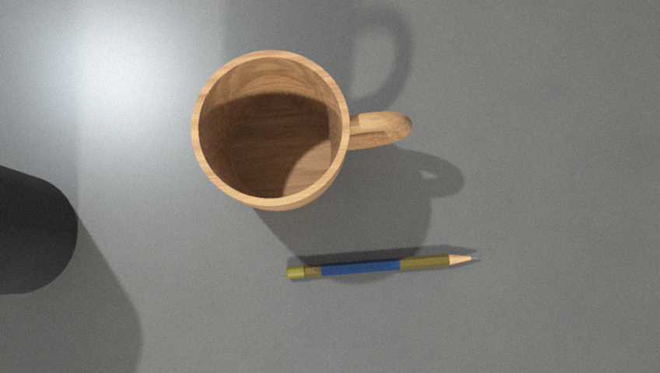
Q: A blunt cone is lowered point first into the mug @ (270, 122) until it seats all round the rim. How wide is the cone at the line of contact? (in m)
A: Roughly 0.07 m.
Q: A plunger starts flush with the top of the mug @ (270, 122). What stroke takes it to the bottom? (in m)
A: Roughly 0.07 m.
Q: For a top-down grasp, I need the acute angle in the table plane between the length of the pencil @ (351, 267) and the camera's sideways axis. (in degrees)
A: Roughly 5 degrees.
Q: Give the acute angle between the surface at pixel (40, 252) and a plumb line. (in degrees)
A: Roughly 0 degrees.
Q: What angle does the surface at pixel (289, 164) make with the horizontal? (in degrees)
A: Roughly 0 degrees.
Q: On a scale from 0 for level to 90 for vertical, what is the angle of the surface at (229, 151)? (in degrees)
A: Roughly 77 degrees.
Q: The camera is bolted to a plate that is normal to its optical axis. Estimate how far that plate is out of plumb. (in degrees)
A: Roughly 83 degrees.
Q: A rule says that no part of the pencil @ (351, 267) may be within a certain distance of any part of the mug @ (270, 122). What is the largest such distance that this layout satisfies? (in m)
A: Roughly 0.03 m.
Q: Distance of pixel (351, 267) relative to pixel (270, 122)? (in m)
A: Roughly 0.10 m.
